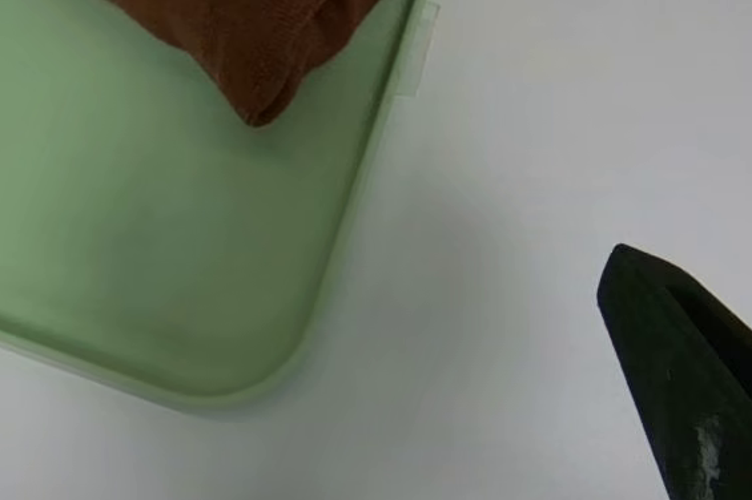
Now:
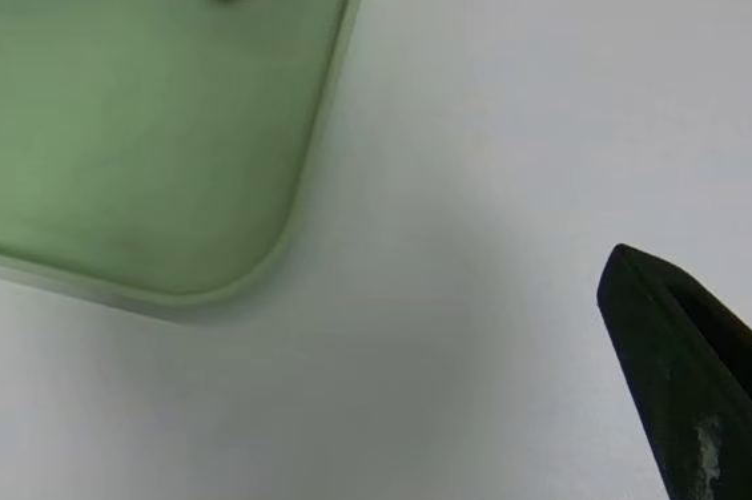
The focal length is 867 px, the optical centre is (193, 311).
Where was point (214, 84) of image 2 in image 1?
[238, 179]
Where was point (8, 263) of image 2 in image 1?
[24, 347]
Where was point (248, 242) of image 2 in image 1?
[263, 345]
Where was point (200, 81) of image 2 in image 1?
[224, 175]
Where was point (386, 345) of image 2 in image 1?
[394, 460]
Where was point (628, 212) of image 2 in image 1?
hidden
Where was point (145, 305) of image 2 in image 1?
[158, 398]
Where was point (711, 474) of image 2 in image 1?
on the gripper
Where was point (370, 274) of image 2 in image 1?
[382, 388]
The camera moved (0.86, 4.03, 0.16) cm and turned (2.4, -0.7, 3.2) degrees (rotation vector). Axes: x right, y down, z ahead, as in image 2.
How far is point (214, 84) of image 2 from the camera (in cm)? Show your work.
Same point in image 1: (238, 179)
Lens distortion: small
Without the rotation = (238, 179) rotated by (-2.4, 0.7, -3.2) degrees = (242, 213)
Shift in y = 213 - 84 = 129 px
Pixels from centre = 213 - 311 = -98 px
Depth = (focal length * move down - pixels from centre * move ahead) / shift = (867 * 4.03 - (-98) * 0.16) / 129 = (3494.01 - (-15.68)) / 129 = 3509.69 / 129 = 27.2 cm
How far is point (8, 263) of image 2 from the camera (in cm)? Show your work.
Same point in image 1: (24, 347)
Lens distortion: small
Without the rotation = (24, 347) rotated by (-2.4, 0.7, -3.2) degrees = (38, 392)
Shift in y = 392 - 263 = 129 px
Pixels from centre = 392 - 311 = 81 px
Depth = (focal length * move down - pixels from centre * move ahead) / shift = (867 * 4.03 - 81 * 0.16) / 129 = (3494.01 - 12.96) / 129 = 3481.05 / 129 = 27.0 cm
